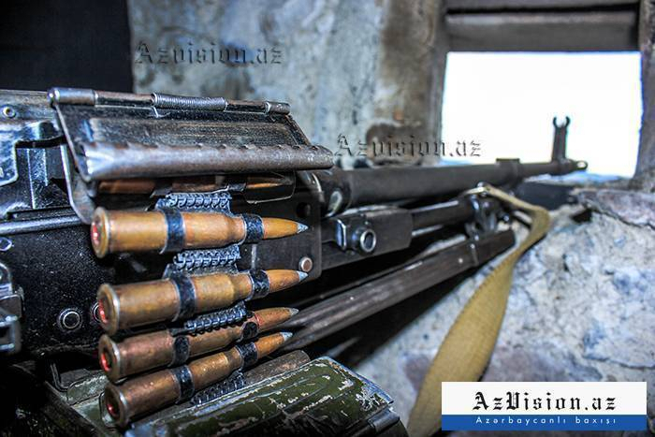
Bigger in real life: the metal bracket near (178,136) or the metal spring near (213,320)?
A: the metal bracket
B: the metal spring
A: the metal bracket

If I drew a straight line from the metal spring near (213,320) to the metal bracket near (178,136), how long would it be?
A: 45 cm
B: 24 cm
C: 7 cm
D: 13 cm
C: 7 cm

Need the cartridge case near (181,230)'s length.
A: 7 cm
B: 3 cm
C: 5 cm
A: 7 cm

